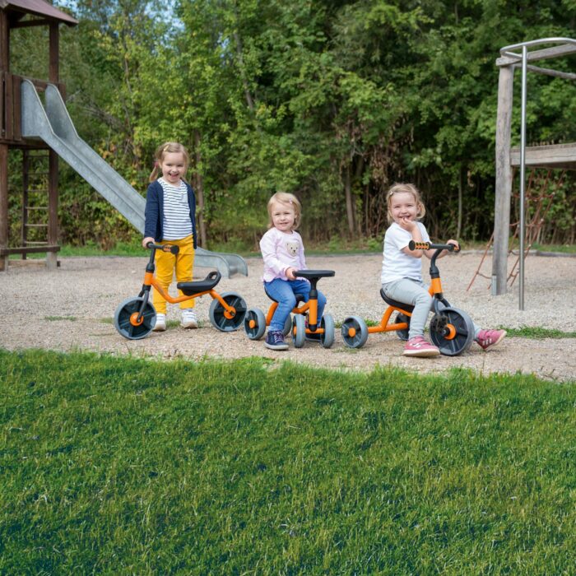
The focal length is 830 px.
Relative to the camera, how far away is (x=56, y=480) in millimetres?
3270

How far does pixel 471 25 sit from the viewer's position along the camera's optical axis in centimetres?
1777

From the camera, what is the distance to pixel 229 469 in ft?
11.2

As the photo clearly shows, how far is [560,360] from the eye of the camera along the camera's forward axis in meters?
5.45

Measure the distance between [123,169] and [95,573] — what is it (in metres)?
17.5

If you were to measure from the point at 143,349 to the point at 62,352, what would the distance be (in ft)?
1.80

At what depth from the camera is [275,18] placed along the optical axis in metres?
18.7

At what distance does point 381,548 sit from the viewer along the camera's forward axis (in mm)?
2801

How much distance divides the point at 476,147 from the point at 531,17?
9.93 ft

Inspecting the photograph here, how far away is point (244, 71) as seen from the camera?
18094mm

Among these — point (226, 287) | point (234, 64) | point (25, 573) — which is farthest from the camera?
point (234, 64)

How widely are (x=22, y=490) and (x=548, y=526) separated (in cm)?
196

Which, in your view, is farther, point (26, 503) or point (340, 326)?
point (340, 326)

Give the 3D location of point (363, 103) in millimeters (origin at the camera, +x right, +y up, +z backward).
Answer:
(1535, 3766, -16906)

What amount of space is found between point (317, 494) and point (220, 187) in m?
16.6

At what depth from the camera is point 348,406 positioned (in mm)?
4180

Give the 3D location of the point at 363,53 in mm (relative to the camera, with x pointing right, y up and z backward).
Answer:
(1610, 5006, -17734)

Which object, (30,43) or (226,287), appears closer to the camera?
(226,287)

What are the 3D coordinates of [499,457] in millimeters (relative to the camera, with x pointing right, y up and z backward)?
(903, -724, -3549)

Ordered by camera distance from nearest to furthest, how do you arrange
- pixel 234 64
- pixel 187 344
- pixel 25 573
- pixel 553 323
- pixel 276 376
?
1. pixel 25 573
2. pixel 276 376
3. pixel 187 344
4. pixel 553 323
5. pixel 234 64

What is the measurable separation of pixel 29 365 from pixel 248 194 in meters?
13.3

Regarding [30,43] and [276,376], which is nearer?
[276,376]

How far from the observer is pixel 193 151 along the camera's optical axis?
728 inches
